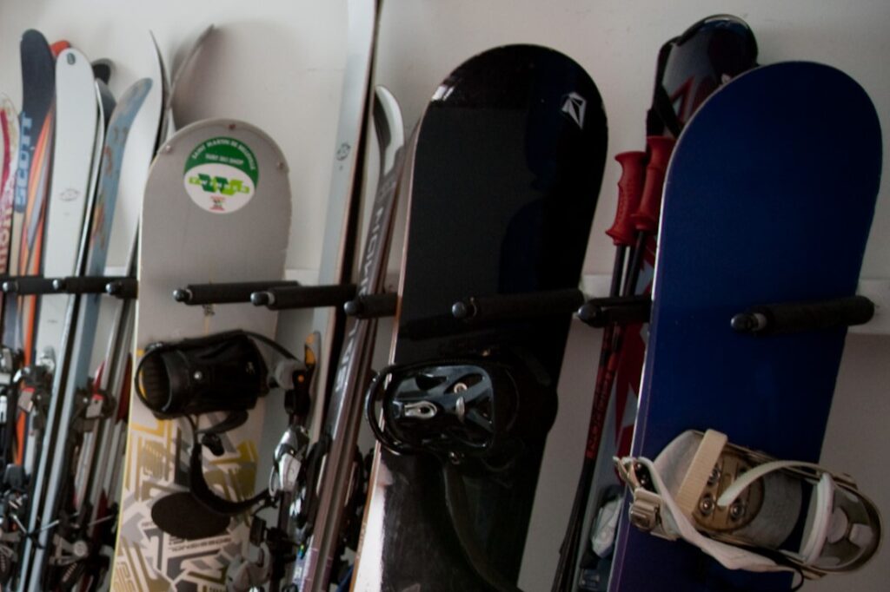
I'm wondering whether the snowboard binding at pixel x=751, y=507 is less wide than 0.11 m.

No

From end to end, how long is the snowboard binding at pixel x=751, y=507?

0.33 m

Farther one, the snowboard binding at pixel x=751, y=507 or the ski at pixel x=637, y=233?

The ski

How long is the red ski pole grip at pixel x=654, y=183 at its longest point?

0.14 m

